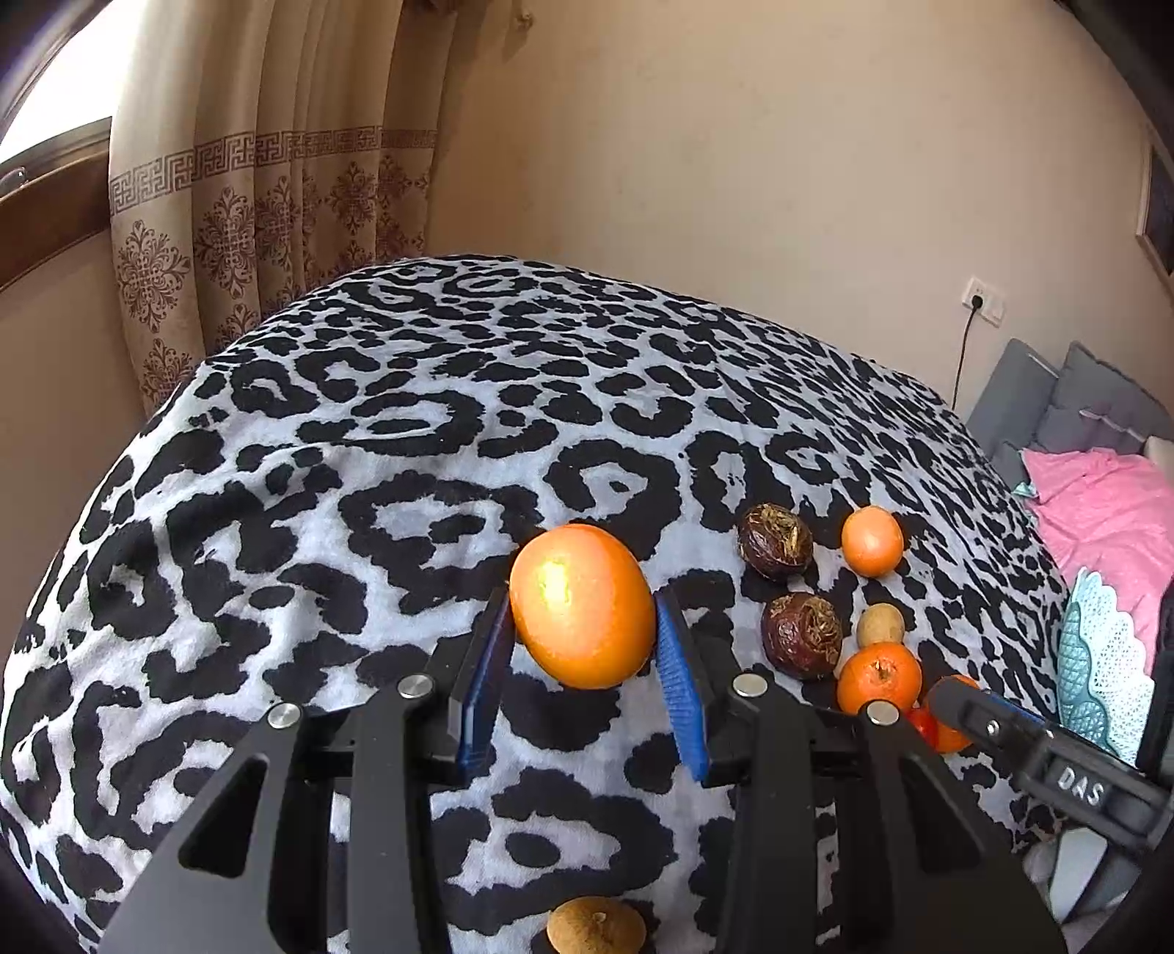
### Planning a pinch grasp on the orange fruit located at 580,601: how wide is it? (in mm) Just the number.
33

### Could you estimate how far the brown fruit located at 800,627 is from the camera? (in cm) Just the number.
16.4

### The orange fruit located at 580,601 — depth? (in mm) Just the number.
101

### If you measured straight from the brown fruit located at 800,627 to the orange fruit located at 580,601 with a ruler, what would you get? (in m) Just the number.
0.115

